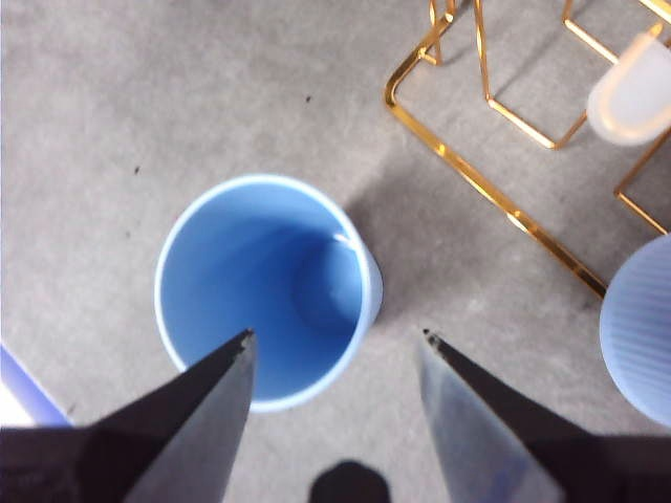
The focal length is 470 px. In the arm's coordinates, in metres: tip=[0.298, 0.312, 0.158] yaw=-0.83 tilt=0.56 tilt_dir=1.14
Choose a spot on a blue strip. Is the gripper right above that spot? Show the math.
Blue strip: pixel (24, 388)
Spot straight below the gripper: (404, 339)
Offset right in the image ≈ -0.257 m
Offset up in the image ≈ -0.040 m
Image right, in the arm's axes = (cos(yaw), sin(yaw)) = (cos(-0.83), sin(-0.83)) = (0.675, -0.738)
Image up, in the arm's axes = (-sin(yaw), cos(yaw)) = (0.738, 0.675)
Move = offset right × image right + offset up × image up = -0.257 × (0.675, -0.738) + (-0.040) × (0.738, 0.675) = (-0.203, 0.163) m
Target = tip + move = (0.298, 0.312) + (-0.203, 0.163) = (0.095, 0.475) m
Distance to move = √((-0.203)² + 0.163²) = 0.260 m
Lined up (within 0.02 m)? 0.260 ≥ 0.02, so no
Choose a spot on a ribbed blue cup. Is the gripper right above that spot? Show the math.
Ribbed blue cup: pixel (634, 324)
Spot straight below the gripper: (404, 339)
Offset right in the image ≈ 0.094 m
Offset up in the image ≈ 0.011 m
Image right, in the arm's axes = (cos(yaw), sin(yaw)) = (cos(-0.83), sin(-0.83)) = (0.675, -0.738)
Image up, in the arm's axes = (-sin(yaw), cos(yaw)) = (0.738, 0.675)
Move = offset right × image right + offset up × image up = 0.094 × (0.675, -0.738) + 0.011 × (0.738, 0.675) = (0.072, -0.062) m
Target = tip + move = (0.298, 0.312) + (0.072, -0.062) = (0.370, 0.250) m
Distance to move = √(0.072² + (-0.062)²) = 0.095 m
Lined up (within 0.02 m)? 0.095 ≥ 0.02, so no
